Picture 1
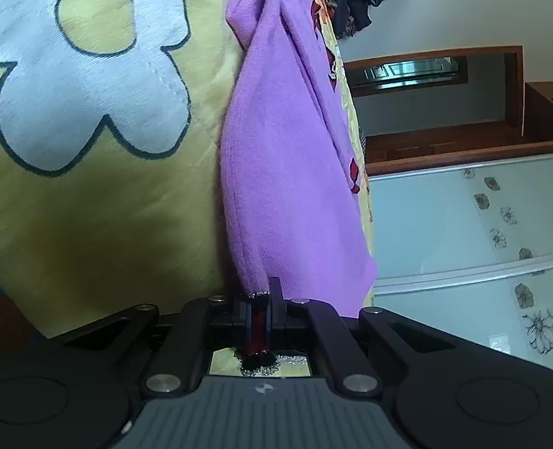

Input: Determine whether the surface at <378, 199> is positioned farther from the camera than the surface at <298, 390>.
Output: yes
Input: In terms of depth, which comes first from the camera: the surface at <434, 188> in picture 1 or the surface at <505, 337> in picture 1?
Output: surface at <505, 337> in picture 1
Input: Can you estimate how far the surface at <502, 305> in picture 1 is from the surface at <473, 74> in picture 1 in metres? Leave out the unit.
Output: 2.463
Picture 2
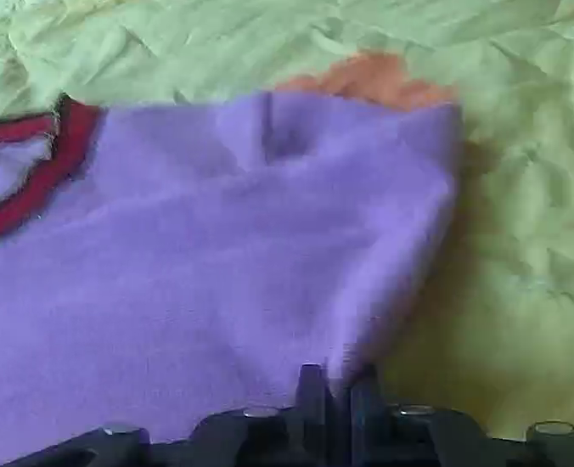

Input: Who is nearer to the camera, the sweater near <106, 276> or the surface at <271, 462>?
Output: surface at <271, 462>
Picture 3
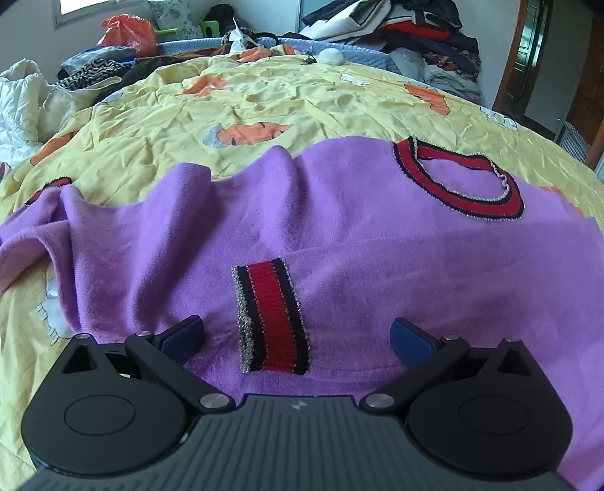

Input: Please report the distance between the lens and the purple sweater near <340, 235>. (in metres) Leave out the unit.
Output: 0.190
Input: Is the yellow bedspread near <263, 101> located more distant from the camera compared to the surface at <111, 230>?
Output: yes
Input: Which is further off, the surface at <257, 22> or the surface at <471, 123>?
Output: surface at <257, 22>
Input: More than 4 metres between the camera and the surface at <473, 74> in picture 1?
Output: no
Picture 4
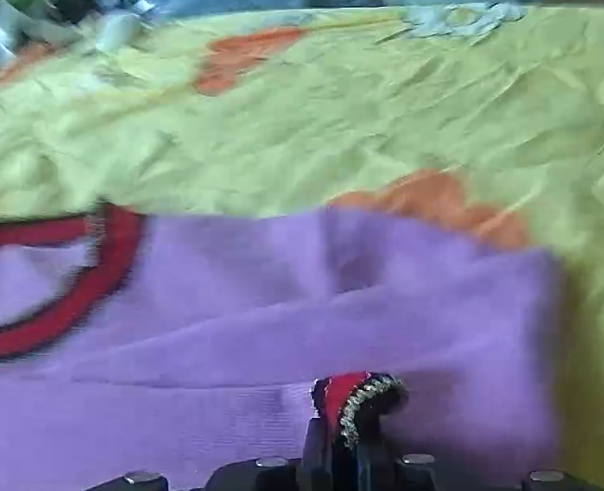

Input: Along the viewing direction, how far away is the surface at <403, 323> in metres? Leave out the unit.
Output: 0.188
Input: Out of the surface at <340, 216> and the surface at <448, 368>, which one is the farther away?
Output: surface at <340, 216>
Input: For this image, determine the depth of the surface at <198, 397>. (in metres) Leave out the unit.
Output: 0.184
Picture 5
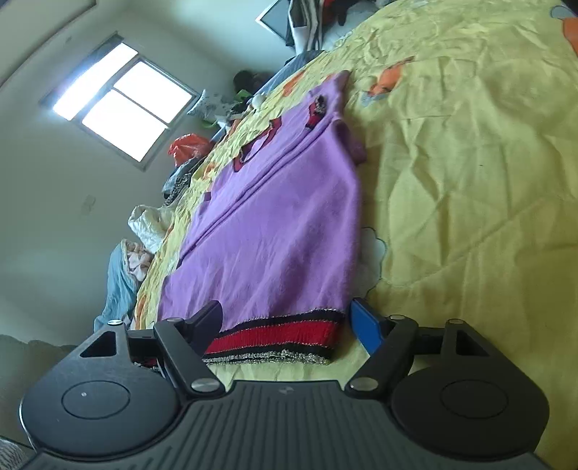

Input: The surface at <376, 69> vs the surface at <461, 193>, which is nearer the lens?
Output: surface at <461, 193>
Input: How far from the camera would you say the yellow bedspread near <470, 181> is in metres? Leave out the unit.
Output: 0.124
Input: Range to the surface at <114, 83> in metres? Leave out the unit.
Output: 2.059
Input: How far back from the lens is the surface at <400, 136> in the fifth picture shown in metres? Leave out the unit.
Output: 0.198
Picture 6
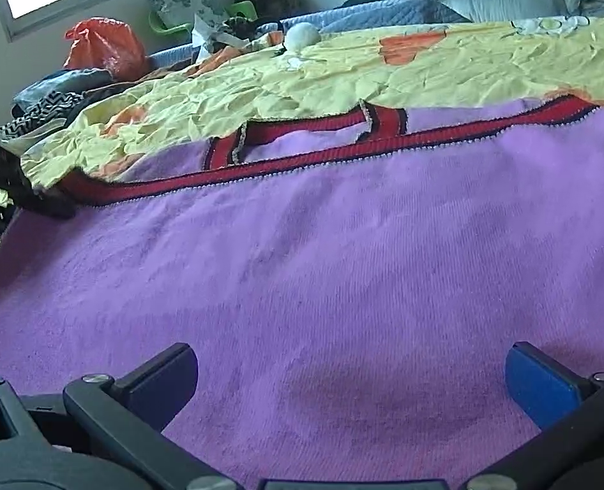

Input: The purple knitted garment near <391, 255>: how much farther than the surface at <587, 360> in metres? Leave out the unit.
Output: 0.081
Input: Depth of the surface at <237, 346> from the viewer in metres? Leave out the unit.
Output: 0.197
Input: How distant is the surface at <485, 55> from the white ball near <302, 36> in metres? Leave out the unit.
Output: 0.370
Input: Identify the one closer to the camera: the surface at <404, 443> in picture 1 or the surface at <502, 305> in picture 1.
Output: surface at <404, 443> in picture 1
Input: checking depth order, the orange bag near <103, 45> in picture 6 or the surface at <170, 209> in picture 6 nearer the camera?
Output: surface at <170, 209> in picture 6
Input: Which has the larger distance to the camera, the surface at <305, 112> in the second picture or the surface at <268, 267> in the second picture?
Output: surface at <305, 112> in the second picture
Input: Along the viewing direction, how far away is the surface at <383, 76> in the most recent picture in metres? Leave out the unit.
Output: 0.475
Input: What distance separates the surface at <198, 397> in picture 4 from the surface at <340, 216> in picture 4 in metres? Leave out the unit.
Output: 0.096
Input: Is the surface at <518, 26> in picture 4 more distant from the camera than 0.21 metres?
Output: yes
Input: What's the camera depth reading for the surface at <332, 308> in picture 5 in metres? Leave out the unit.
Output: 0.157
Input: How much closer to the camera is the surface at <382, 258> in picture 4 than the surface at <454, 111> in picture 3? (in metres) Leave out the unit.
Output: 0.195
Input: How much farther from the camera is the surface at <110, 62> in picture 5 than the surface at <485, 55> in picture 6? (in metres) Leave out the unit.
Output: 1.545
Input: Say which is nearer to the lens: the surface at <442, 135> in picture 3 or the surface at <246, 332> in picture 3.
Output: surface at <246, 332> in picture 3
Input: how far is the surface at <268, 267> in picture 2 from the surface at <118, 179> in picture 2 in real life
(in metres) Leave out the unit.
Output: 0.097
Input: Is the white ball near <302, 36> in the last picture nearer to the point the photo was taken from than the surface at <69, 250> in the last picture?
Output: no
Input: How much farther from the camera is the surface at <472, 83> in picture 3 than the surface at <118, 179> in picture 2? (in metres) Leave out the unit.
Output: 1.115
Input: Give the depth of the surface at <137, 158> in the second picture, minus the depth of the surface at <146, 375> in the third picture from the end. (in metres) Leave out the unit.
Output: 0.068
